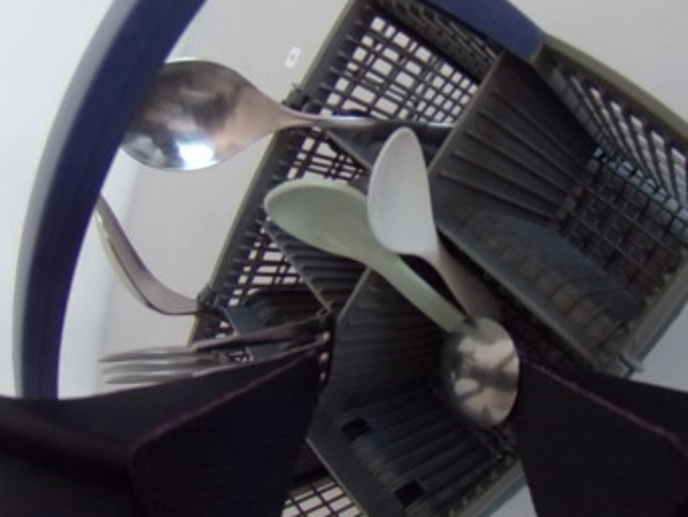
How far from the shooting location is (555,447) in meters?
0.07

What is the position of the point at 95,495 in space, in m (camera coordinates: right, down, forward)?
(-0.030, 0.027, 0.042)

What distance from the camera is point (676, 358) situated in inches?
9.47

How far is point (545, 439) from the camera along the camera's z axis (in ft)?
0.26

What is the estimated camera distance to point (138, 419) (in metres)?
0.05

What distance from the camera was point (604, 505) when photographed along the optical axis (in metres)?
0.06

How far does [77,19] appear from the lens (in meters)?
0.59

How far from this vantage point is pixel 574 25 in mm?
307

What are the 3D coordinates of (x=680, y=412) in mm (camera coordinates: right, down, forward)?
(45, 22, 48)

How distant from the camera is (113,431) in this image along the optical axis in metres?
0.05
